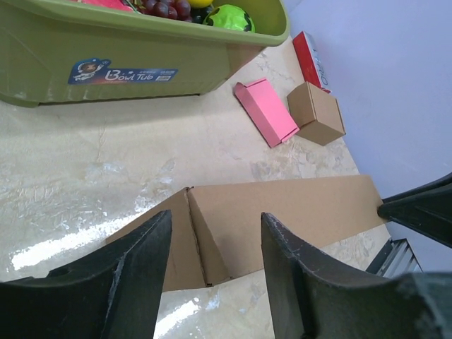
Prompt: To set a cup down as far from the olive plastic tub @ <57, 42> as possible, which side of the image should it go on, right or left?
Response: Right.

Prompt: After mirroring the image top-to-bottom, is the olive plastic tub @ <57, 42> on the left or right side?
Response: Left.

